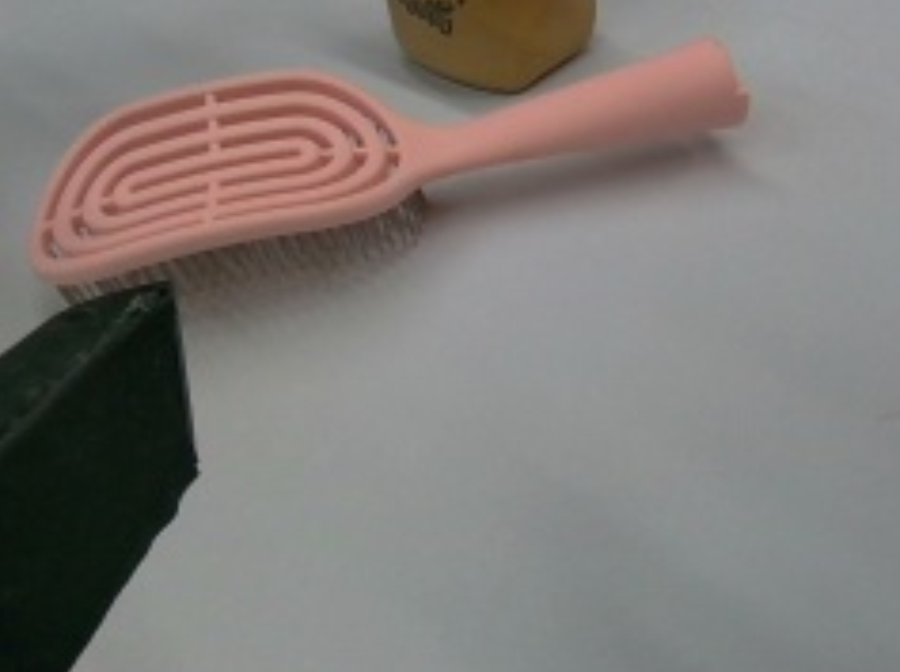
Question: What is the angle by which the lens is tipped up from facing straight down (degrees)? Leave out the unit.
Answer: 44

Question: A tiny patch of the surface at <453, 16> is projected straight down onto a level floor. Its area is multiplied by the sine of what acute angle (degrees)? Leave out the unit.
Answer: 4

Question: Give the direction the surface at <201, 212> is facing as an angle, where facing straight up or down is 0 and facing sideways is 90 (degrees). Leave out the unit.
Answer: 5

